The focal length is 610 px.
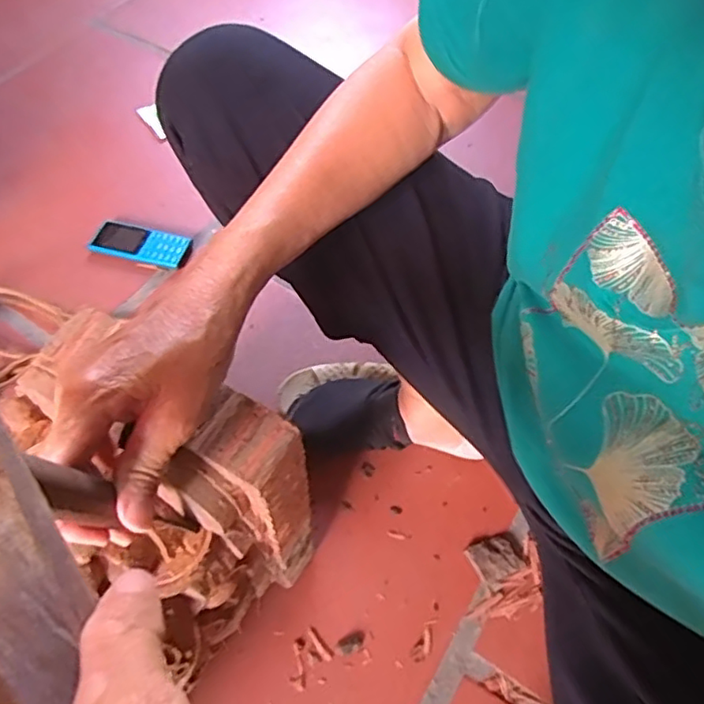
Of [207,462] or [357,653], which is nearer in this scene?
[207,462]

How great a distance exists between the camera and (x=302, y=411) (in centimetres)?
64.6

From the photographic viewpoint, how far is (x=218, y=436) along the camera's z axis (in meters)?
0.355

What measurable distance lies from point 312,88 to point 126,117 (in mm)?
648

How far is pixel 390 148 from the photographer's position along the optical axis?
373 mm

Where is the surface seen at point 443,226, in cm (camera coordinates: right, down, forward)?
(6.8, -9.3, 45.0)

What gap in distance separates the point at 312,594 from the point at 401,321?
29.2 cm

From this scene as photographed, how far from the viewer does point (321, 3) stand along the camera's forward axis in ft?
3.874

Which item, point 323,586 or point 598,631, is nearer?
point 598,631

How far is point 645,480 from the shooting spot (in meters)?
0.249

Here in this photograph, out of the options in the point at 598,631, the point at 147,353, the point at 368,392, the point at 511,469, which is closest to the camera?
the point at 147,353

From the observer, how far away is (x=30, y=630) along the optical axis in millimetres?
180

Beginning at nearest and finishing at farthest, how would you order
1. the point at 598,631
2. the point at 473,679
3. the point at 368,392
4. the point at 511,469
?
the point at 598,631, the point at 511,469, the point at 473,679, the point at 368,392

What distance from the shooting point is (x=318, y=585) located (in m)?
0.593

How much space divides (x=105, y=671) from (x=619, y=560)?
0.221m

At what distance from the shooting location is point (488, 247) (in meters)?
0.451

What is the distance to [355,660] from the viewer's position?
559 millimetres

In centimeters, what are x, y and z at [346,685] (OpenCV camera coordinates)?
(-0.5, 28.4, 55.0)

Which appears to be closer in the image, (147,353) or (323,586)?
(147,353)

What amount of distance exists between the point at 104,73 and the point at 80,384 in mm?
941

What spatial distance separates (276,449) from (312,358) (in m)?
0.375

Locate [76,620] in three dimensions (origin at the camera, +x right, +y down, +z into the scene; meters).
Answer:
(-0.081, 0.079, 0.188)
